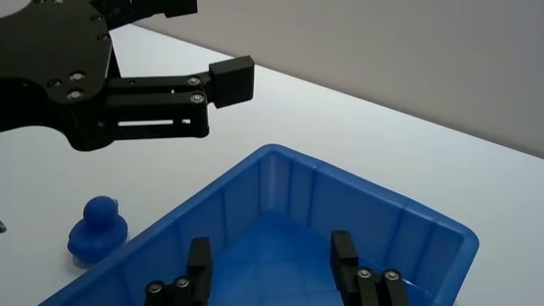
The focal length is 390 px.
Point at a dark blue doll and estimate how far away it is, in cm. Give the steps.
Position in the image: (98, 229)
Opposite edges: (70, 252), (117, 212)
Size in pixels = √((117 - 70)² + (252 - 212)²) = 62 px
Real size ≈ 4.8 cm
Depth = focal length × real size / size in pixels = 390 × 4.8 / 62 = 30.2 cm
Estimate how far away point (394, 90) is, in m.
0.55
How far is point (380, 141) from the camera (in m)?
0.48
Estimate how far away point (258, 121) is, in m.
0.52
